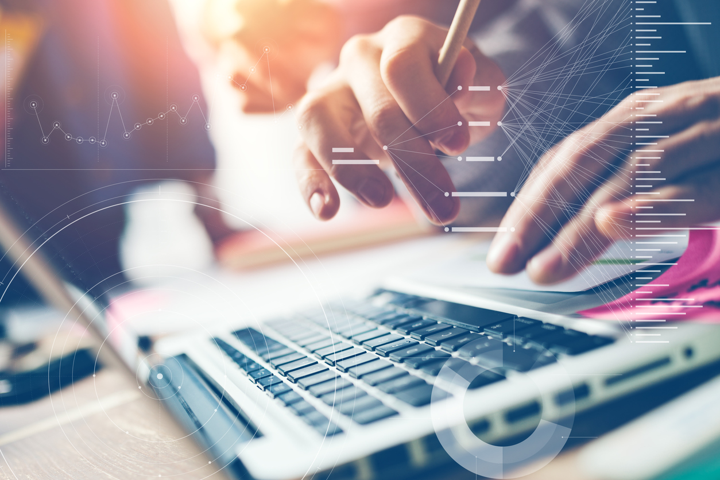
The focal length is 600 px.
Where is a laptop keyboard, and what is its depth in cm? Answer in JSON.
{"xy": [393, 345], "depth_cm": 25.8}
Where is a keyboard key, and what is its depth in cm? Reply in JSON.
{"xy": [461, 314], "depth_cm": 26.8}
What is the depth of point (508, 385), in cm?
22.3
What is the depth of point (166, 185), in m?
0.301
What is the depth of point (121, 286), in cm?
29.1
